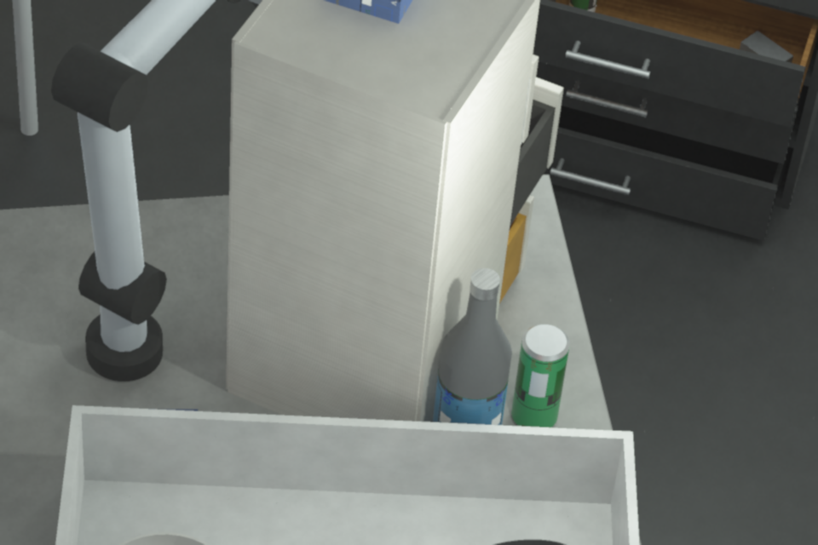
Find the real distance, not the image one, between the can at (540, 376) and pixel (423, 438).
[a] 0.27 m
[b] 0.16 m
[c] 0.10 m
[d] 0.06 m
b
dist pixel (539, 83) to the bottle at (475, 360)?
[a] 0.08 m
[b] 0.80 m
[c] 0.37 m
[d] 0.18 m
c
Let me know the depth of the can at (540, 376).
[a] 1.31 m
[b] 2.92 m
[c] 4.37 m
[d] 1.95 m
b
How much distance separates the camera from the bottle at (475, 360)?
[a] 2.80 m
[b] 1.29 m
a
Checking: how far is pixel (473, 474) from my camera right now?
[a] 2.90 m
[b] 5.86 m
a
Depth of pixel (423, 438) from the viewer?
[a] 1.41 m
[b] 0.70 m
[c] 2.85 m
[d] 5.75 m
c
